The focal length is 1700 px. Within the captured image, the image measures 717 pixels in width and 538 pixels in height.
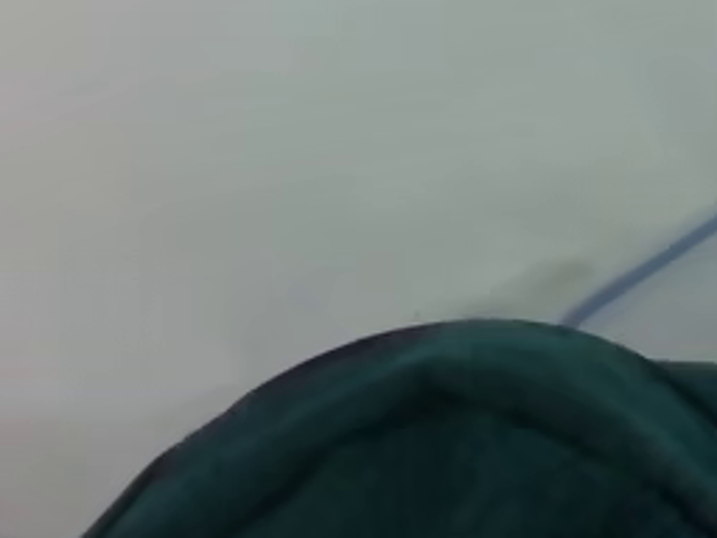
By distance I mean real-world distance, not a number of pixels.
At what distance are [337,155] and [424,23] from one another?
73mm

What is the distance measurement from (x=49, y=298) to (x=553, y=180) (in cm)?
17.3

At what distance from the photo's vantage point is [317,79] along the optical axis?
48.8 cm

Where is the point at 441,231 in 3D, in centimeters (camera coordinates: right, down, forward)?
(2.3, -1.1, 47.6)

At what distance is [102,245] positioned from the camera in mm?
417

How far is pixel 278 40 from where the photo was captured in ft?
1.605

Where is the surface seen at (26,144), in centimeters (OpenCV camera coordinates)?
(-8.0, -3.1, 42.4)

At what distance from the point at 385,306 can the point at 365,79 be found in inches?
3.19

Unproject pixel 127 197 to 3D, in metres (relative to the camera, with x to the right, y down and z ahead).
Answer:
(-0.057, -0.018, 0.429)

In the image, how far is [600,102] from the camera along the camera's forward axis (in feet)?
1.788

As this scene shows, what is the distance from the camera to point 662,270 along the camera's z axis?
20.16 inches

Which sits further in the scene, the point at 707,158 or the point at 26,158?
the point at 707,158

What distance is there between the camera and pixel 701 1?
60.9 cm

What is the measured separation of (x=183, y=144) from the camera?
449mm

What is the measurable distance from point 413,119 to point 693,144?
0.112 m

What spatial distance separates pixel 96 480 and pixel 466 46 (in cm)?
20.9

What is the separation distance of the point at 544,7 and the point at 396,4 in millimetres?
62

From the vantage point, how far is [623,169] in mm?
530

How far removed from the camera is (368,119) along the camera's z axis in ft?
1.601
